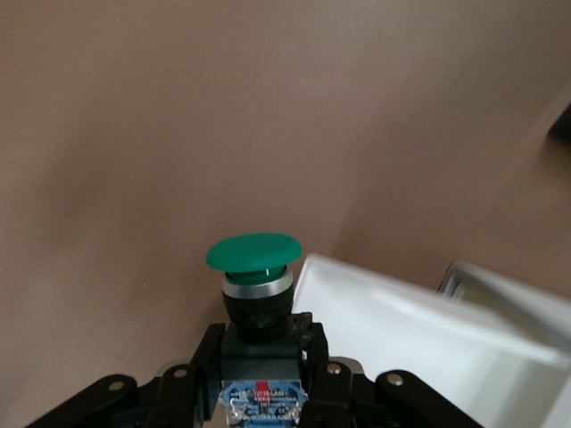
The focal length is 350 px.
**Question:** Estimate, in the real 3D scene, the distance from the button near column 255, row 254 to the point at column 137, row 53.
[a] 25.7 centimetres
[b] 15.3 centimetres
**Answer:** [a] 25.7 centimetres

**Question:** For the button near column 255, row 254 and the point at column 526, row 282, whose distance to the camera is larger?
[a] the point at column 526, row 282
[b] the button near column 255, row 254
**Answer:** [a] the point at column 526, row 282

**Question:** Does the gap between the lens and the point at column 533, row 132 exceed 70 centimetres?
[a] No
[b] Yes
**Answer:** [a] No

